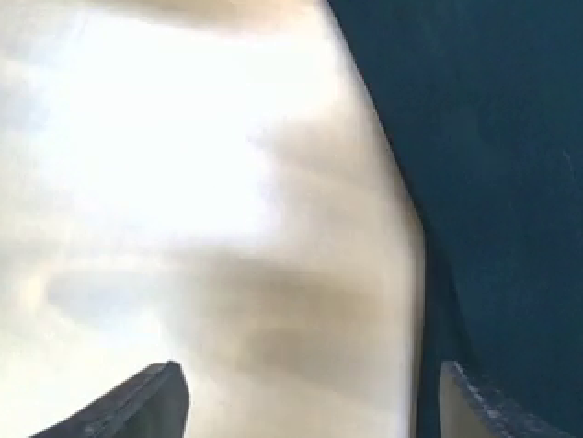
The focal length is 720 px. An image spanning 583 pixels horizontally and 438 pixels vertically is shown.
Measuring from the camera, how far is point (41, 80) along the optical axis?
0.656 ft

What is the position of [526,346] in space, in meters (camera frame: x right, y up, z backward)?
(0.065, -0.035, -0.192)

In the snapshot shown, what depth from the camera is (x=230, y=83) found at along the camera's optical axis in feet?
0.647

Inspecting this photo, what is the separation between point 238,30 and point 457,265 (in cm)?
8.5

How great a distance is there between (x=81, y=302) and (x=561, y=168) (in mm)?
136

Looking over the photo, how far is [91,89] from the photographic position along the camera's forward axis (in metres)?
0.199

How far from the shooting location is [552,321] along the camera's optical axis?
190 mm

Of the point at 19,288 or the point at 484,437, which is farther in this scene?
the point at 19,288

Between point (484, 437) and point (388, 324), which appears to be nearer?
point (484, 437)

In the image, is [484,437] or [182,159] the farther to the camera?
[182,159]

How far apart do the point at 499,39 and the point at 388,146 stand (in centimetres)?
3.9

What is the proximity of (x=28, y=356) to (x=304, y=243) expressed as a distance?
0.085 metres

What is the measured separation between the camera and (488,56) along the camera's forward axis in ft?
0.623

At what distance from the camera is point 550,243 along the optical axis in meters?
0.190

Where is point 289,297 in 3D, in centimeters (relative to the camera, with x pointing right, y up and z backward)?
(0.0, -2.2, -20.0)

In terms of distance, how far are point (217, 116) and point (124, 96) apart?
0.083 ft

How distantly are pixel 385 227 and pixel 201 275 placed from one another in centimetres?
5.2

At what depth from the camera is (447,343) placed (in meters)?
0.196

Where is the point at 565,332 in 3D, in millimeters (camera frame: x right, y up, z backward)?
(75, -31, -190)

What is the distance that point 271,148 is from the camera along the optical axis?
0.198m

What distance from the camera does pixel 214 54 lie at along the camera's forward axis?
197 mm
